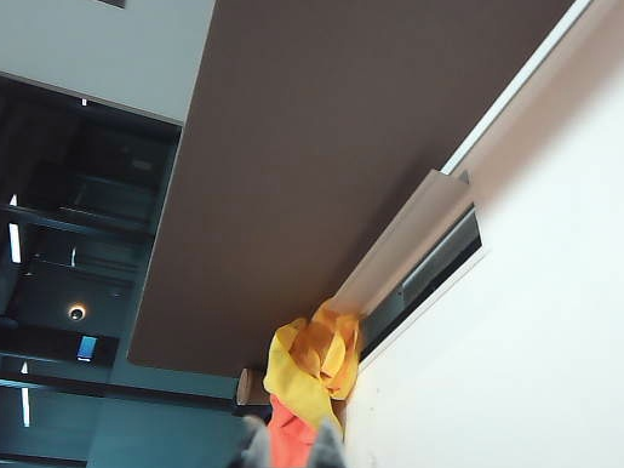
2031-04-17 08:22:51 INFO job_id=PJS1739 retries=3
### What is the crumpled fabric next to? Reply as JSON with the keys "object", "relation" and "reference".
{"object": "crumpled cloth", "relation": "next to", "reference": "open slot in the white surface"}

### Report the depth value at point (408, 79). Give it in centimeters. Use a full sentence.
In camera coordinates, point (408, 79) has a depth of 58.3 cm.

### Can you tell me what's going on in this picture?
A bunched yellow-orange and pinkish-red cloth sits beside an open slot in a white surface, in front of a large brown panel, with gripper tips at the edge of the view.

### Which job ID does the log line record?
PJS1739

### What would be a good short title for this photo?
Bright Cloth by a Brown Panel

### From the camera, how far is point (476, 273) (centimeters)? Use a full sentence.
The distance between the lens and point (476, 273) is 61.7 cm.

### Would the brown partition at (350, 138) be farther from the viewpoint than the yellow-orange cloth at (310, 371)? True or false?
false

